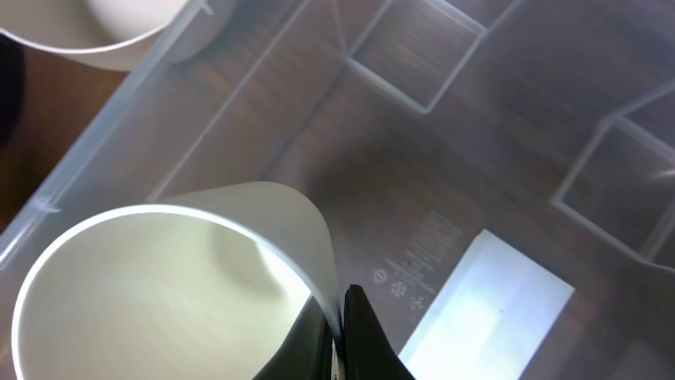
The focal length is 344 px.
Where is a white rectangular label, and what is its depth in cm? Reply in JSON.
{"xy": [494, 300], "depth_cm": 22.4}
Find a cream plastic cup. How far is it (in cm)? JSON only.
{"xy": [157, 285], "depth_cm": 12.5}
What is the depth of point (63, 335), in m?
0.096
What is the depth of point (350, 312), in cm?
7.7
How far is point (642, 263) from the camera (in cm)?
22.5
